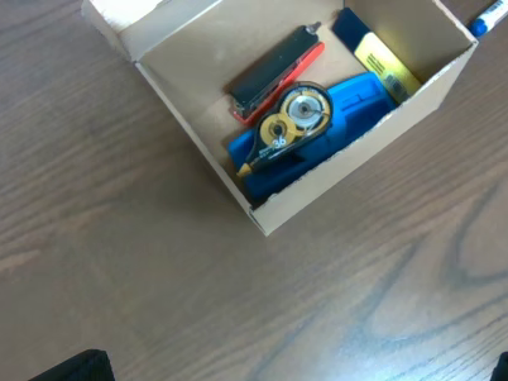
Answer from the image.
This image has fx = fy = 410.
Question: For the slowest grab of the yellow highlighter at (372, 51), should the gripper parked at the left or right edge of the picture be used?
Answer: Left

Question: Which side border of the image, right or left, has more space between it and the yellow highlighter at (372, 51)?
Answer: Left

